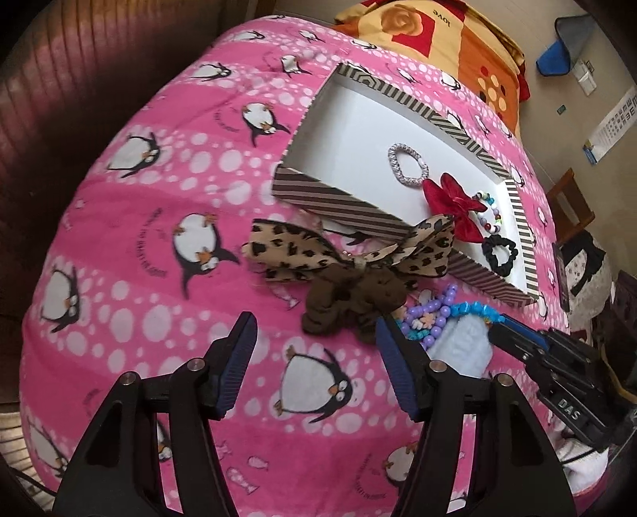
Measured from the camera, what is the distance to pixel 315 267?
0.15 metres

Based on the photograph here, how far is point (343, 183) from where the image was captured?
20.9 cm

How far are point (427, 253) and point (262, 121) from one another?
189 mm

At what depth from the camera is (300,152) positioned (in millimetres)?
204

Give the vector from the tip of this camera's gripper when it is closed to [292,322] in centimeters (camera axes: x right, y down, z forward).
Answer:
(-1.5, 0.5, 2.5)

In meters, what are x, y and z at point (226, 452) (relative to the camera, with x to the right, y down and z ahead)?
(-0.056, 0.121, 0.112)

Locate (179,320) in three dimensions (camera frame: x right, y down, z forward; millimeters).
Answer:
(-84, 37, 132)

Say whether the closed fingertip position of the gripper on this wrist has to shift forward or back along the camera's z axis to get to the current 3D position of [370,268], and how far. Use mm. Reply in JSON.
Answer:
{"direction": "forward", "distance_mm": 25}

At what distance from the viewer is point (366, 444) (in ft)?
0.46

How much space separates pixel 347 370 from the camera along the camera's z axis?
0.511 ft

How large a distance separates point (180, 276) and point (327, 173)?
0.15 metres

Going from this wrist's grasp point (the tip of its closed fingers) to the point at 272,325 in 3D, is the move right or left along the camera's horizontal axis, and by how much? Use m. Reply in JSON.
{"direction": "left", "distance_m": 0.027}

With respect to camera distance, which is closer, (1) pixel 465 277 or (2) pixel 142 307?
(2) pixel 142 307

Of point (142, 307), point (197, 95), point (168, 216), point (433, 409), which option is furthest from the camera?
point (197, 95)

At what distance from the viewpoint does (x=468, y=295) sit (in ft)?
0.71

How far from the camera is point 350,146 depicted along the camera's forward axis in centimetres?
23.1

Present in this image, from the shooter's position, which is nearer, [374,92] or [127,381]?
[127,381]

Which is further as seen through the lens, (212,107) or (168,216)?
(212,107)

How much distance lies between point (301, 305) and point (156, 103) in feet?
0.80

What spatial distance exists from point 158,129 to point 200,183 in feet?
0.27

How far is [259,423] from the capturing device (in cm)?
12.6

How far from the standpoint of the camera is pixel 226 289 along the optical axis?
0.492 feet

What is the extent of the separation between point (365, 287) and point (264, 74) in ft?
0.90

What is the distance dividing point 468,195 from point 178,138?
343 mm

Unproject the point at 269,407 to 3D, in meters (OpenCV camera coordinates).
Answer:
(-0.028, 0.092, 0.132)

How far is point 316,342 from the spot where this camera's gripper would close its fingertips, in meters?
0.03

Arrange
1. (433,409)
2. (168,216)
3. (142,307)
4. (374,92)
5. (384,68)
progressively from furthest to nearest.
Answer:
(384,68) → (374,92) → (168,216) → (142,307) → (433,409)
